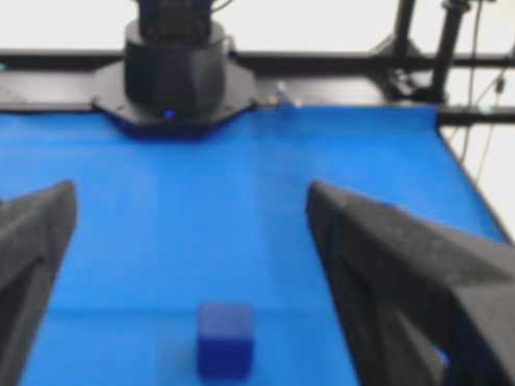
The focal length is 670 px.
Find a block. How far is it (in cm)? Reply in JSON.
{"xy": [226, 338], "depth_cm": 45.7}
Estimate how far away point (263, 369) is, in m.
0.484
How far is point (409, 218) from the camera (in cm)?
12.6
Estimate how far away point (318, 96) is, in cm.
86.3
